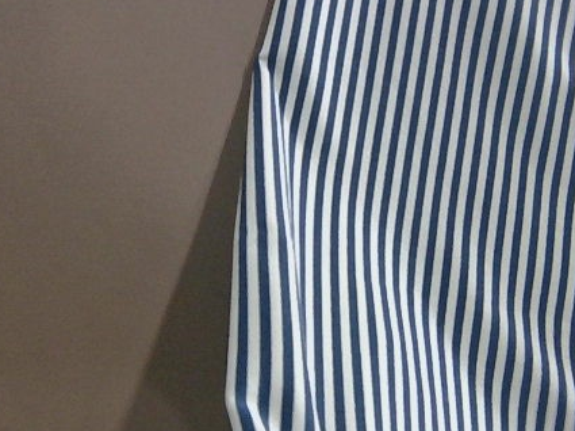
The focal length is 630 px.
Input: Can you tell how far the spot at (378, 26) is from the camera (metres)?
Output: 0.238 metres
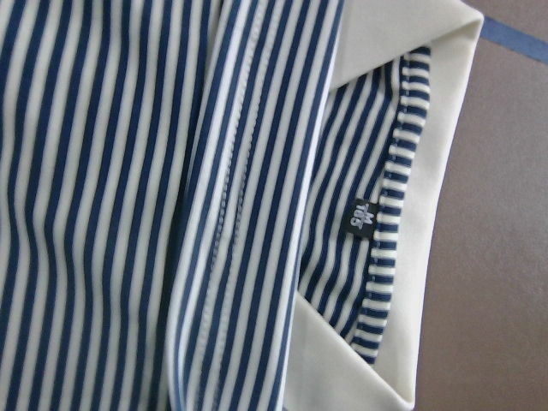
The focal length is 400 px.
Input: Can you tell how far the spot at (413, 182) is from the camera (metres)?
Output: 0.159 metres
